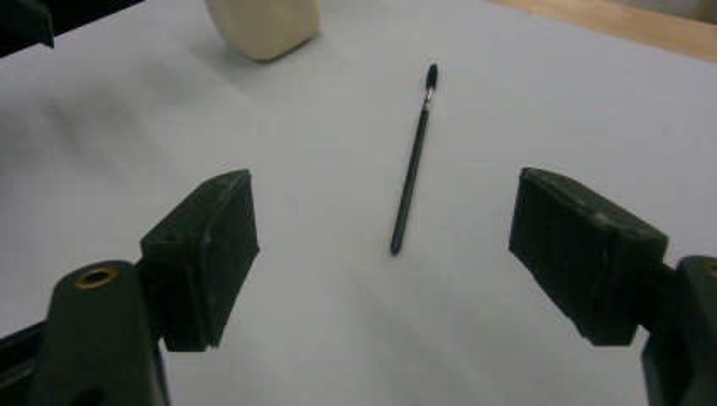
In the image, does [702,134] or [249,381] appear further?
[702,134]

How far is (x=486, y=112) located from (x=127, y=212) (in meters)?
0.250

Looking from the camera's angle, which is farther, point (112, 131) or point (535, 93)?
point (112, 131)

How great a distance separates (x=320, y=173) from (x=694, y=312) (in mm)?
199

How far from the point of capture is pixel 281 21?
31.3 cm

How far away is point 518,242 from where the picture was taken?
103 mm

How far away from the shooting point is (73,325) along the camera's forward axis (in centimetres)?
5.7

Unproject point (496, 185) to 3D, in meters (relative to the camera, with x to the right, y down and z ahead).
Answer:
(0.080, -0.010, 0.213)

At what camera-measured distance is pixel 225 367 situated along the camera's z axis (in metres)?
0.168

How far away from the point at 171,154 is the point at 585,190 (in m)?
0.269

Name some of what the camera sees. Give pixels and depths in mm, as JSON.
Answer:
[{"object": "thin black brush", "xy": [415, 164], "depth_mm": 229}, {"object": "white table", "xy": [526, 110], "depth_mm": 250}]

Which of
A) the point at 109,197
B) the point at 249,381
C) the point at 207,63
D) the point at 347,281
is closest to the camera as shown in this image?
the point at 249,381

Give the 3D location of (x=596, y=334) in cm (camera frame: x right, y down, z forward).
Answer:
(5.1, 2.8, 7.7)

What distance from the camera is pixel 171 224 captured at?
0.245 feet

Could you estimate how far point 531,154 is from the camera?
0.224 metres

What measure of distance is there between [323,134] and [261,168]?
0.164 feet

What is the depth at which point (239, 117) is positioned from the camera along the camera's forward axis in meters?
0.290

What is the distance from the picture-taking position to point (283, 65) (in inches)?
13.05
